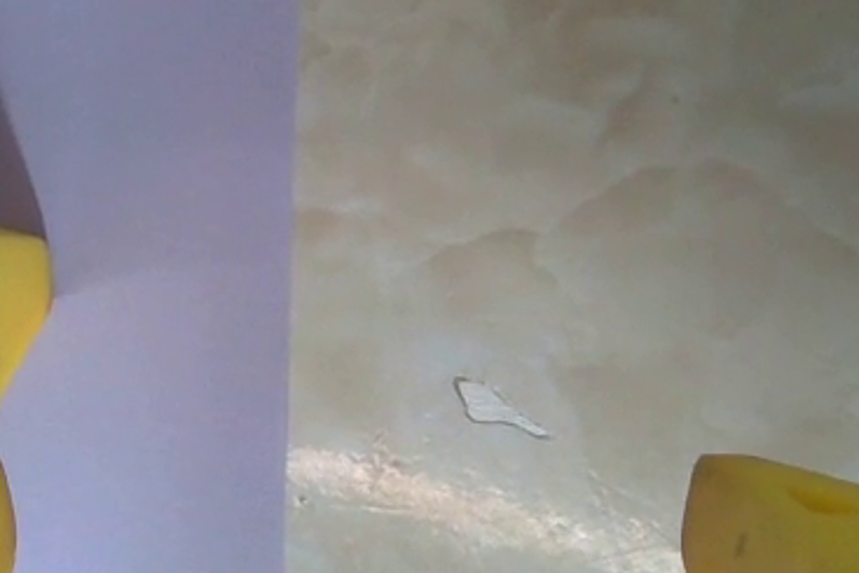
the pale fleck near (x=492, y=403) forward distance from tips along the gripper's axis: 2.1 in
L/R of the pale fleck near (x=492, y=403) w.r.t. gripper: Right
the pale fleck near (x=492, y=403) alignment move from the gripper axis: Right 1.0 in, then down 1.3 in
